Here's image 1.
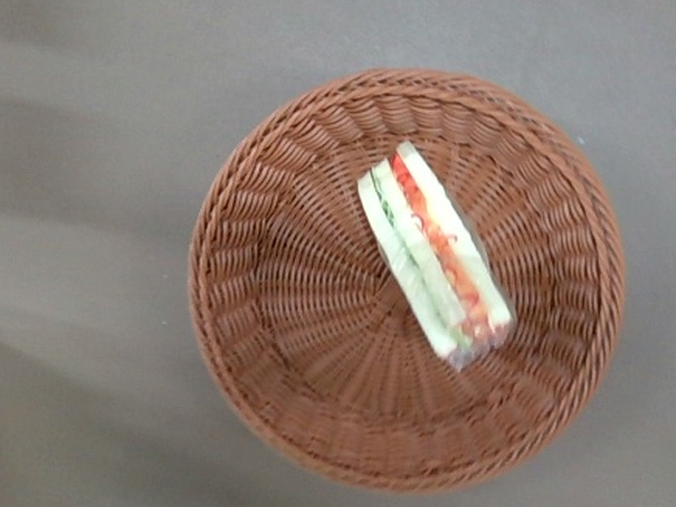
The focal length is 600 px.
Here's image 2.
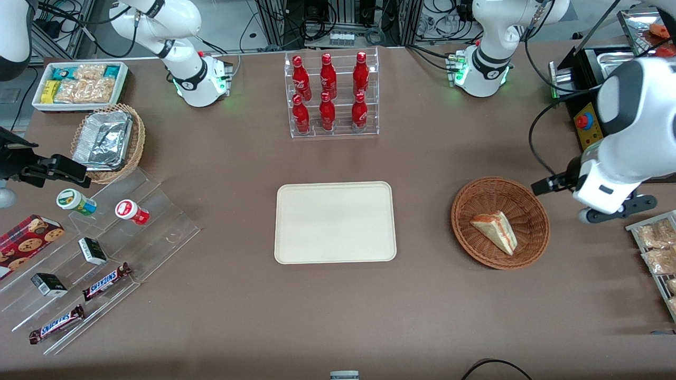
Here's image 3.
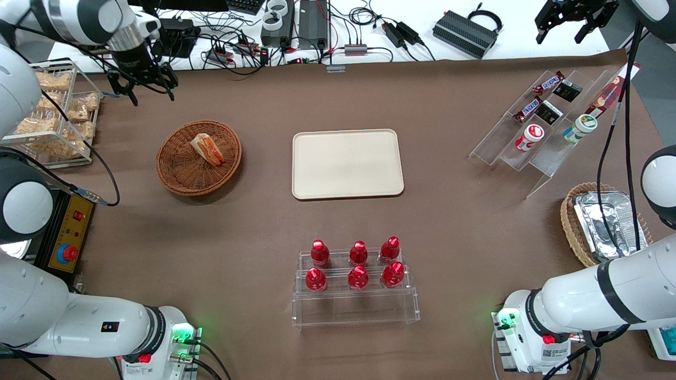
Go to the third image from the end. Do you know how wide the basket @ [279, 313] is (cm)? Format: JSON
{"answer_cm": 29.1}
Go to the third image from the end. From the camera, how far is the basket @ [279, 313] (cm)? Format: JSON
{"answer_cm": 46.4}
